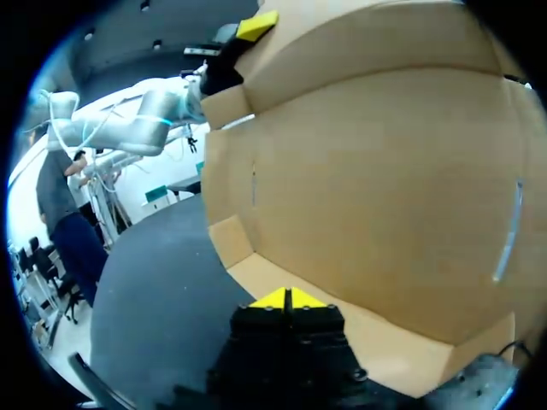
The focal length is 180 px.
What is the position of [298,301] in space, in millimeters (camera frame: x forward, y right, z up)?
(92, 7, -46)

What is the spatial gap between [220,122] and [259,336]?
0.18m

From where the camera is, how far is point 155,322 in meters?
0.10

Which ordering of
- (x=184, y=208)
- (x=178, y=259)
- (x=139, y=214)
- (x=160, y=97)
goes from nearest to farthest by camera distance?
(x=178, y=259) → (x=160, y=97) → (x=184, y=208) → (x=139, y=214)

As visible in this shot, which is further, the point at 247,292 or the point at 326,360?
the point at 247,292

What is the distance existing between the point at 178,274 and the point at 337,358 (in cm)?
18.2

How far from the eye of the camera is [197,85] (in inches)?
8.21

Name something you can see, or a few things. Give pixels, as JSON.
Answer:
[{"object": "box wall", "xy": [385, 172]}]

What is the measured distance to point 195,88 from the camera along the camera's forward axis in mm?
214

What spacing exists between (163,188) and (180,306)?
8.690ft

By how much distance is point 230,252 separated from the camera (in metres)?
0.18

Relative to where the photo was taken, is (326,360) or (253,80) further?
(253,80)

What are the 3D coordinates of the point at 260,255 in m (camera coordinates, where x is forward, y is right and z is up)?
(0.185, -0.027, -0.039)

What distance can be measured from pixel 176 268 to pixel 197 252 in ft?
0.12

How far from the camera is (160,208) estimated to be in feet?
7.08

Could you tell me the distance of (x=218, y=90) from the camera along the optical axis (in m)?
0.19

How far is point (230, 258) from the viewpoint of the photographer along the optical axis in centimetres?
17.6

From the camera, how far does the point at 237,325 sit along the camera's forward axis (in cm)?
7.1
